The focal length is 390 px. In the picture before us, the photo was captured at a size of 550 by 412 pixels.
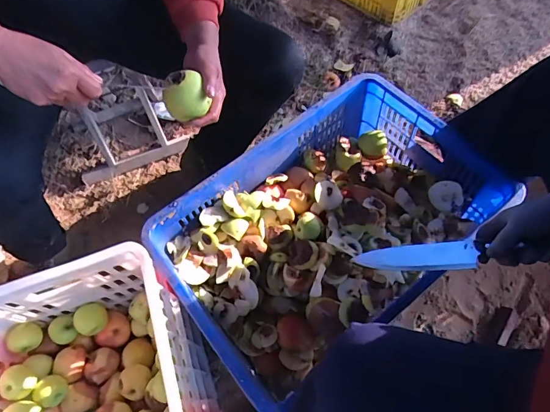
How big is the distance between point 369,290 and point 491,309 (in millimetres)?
320

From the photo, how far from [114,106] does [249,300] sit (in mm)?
835

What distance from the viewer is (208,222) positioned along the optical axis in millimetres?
793

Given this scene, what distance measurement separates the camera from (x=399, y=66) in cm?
120.3

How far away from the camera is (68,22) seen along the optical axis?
2.254ft

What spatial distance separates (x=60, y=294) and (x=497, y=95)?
0.854 metres

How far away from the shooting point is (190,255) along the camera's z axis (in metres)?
0.770

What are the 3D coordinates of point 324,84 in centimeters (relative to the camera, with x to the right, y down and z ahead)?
(15.3, -37.6, 121.2)

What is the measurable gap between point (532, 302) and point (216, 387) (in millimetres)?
721

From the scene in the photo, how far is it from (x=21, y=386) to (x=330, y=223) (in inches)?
25.34

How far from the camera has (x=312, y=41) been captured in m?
1.321

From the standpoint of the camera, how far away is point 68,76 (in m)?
0.520

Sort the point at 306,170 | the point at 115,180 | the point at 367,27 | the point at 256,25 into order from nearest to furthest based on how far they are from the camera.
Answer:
the point at 256,25 → the point at 306,170 → the point at 115,180 → the point at 367,27

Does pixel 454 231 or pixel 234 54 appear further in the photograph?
pixel 454 231

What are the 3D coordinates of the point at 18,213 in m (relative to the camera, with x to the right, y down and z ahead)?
(-0.427, 0.013, 0.640)

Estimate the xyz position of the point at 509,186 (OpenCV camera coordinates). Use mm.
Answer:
(425, -34, 706)

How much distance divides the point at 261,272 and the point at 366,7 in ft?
3.343

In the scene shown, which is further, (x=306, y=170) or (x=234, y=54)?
(x=306, y=170)

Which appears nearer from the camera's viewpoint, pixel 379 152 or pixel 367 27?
pixel 379 152

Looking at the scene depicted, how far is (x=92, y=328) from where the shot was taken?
748mm

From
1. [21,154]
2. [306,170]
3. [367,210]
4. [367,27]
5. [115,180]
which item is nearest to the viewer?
[21,154]

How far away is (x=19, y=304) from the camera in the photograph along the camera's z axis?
26.54 inches

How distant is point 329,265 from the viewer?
0.759 meters
